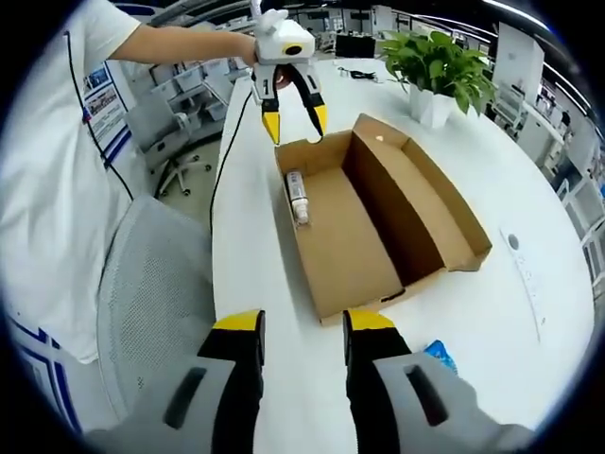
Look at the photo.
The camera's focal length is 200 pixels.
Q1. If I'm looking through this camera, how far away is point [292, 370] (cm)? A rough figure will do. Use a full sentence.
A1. Measured from the camera, point [292, 370] is 22 cm away.

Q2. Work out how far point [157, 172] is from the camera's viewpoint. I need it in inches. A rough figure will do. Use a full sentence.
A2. The distance from the camera to point [157, 172] is 66 in.

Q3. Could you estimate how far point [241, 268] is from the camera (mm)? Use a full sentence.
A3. The distance from the camera to point [241, 268] is 315 mm.

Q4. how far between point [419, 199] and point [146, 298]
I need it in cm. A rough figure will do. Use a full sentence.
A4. Taking depth into account, point [419, 199] and point [146, 298] are 42 cm apart.

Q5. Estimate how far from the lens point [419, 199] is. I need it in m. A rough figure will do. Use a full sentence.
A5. The range from the camera to point [419, 199] is 0.27 m.

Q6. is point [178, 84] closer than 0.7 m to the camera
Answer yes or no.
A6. No

